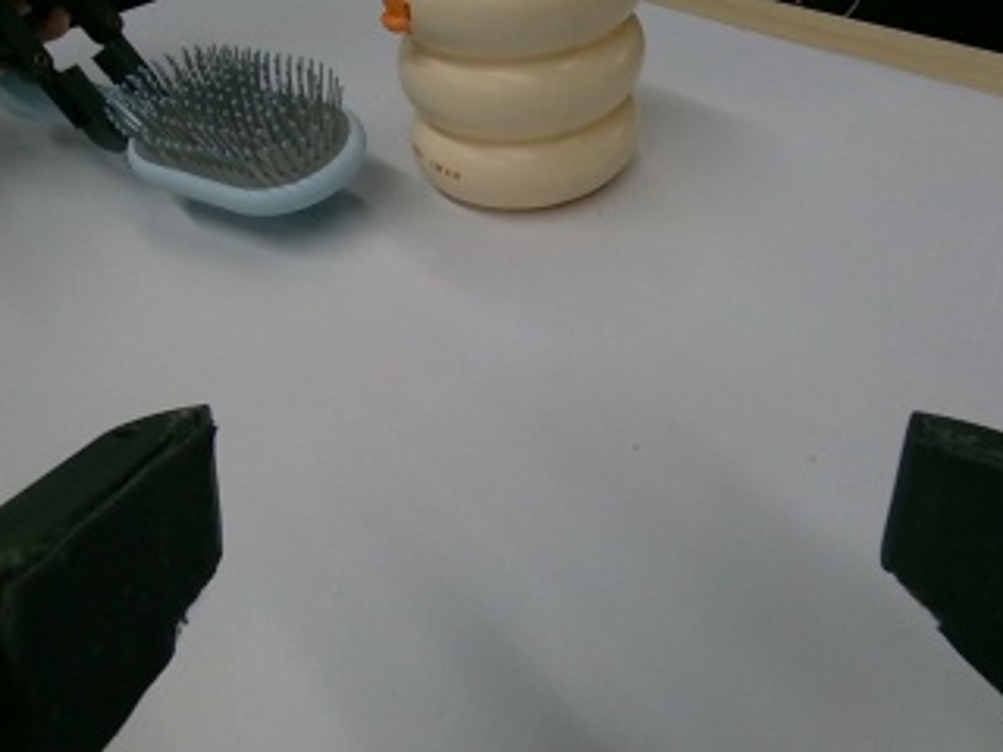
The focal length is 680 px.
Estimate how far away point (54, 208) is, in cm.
34.0
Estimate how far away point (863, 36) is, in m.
0.424
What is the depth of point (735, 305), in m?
0.246
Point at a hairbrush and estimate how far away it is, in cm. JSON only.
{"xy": [236, 120], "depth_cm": 28.6}
